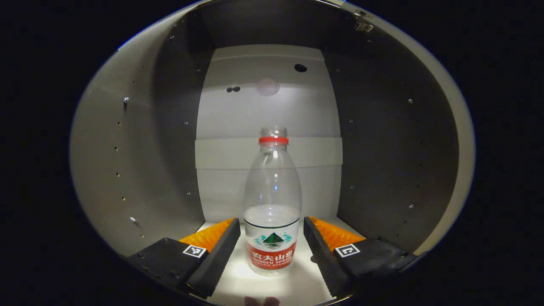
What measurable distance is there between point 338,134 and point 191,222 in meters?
0.407

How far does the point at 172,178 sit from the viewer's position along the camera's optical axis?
0.191 meters

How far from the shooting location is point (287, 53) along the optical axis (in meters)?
0.284

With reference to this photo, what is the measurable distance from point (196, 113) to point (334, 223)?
458mm

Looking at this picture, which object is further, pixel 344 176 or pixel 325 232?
pixel 344 176

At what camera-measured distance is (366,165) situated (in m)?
0.206

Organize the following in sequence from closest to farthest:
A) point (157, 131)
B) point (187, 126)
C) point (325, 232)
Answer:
1. point (325, 232)
2. point (157, 131)
3. point (187, 126)

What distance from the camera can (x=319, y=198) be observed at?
0.289 m

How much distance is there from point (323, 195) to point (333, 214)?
3.20 inches

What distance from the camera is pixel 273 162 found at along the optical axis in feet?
0.425

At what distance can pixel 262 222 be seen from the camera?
11.5 cm

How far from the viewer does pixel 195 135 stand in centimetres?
28.2

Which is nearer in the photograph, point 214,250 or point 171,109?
point 214,250

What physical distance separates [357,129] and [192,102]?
36.3cm

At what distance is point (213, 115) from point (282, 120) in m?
0.161

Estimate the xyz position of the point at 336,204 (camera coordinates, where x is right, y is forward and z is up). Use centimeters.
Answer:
(16.6, 29.6, -14.4)

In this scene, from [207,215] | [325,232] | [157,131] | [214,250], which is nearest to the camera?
[214,250]

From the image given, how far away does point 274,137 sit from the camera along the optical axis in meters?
0.129

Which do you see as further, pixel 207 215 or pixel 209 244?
pixel 207 215

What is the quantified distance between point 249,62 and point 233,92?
11.6 centimetres

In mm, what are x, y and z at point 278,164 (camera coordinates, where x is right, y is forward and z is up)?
(7, 130, -10)

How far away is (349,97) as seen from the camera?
0.235 m

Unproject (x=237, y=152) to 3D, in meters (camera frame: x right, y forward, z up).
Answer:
(-0.067, 0.268, 0.005)
